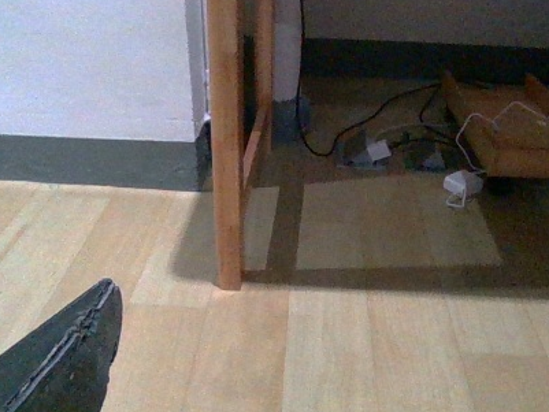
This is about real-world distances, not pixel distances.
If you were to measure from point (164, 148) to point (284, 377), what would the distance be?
0.710 metres

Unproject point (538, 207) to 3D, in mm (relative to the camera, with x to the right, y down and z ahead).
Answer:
(523, 3, 1066)

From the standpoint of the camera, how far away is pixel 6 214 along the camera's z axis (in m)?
1.028

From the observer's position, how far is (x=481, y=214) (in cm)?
104.2

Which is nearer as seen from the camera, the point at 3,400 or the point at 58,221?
the point at 3,400

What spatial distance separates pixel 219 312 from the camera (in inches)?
32.05

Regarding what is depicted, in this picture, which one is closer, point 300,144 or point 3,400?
point 3,400

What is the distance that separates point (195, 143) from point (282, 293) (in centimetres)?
54.9

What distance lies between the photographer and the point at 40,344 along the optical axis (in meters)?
0.080

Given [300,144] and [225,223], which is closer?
[225,223]

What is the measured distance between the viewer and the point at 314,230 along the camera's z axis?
99.0cm

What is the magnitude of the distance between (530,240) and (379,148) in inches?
16.09

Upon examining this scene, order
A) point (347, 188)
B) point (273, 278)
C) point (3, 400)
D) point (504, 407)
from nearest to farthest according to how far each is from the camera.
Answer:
point (3, 400)
point (504, 407)
point (273, 278)
point (347, 188)

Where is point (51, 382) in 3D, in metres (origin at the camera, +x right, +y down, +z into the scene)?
(-0.031, 0.025, 0.077)

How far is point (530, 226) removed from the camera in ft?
3.315

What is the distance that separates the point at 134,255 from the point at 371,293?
39.7 centimetres

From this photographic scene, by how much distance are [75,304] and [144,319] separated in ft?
2.437

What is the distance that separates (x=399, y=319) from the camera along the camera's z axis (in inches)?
31.53

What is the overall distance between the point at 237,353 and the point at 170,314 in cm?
12.9

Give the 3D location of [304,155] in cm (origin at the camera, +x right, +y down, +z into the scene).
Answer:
(6.8, -11.5, 123.2)

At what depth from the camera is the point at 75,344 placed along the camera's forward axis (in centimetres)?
8.2

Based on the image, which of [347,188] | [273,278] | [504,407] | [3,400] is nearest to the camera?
[3,400]

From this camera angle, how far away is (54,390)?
3.08 inches
